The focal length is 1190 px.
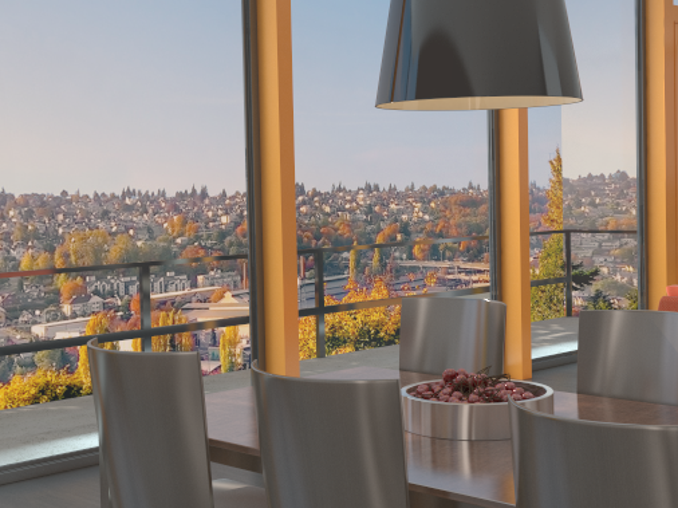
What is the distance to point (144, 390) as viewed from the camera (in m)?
3.10

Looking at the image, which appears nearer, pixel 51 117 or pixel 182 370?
pixel 182 370

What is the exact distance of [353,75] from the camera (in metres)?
7.28

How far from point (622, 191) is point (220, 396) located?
6283 mm

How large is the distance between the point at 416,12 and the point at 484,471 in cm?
118

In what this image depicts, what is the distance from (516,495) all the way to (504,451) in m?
0.66

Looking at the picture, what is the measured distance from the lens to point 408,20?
3098 mm

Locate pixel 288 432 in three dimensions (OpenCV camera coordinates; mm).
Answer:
(-113, 400, 2671)

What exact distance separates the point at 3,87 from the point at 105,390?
286 centimetres

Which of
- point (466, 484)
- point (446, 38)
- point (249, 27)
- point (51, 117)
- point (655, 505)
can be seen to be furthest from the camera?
point (249, 27)

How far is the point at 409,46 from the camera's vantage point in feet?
10.1

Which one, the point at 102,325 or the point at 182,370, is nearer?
the point at 182,370

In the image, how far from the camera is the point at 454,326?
433 cm

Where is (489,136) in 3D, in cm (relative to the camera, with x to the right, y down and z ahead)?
(105, -82, 825)

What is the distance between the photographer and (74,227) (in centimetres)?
591

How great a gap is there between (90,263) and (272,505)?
3.40m

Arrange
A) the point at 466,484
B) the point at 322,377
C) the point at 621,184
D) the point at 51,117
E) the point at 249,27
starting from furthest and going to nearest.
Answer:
the point at 621,184
the point at 249,27
the point at 51,117
the point at 322,377
the point at 466,484

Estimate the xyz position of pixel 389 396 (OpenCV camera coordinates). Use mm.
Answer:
(109, 308, 2584)

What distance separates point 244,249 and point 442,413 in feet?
12.0

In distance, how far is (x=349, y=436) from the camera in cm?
260

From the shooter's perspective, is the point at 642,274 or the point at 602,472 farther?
the point at 642,274

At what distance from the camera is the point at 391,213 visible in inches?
298

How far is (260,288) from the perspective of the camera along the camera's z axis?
22.2ft
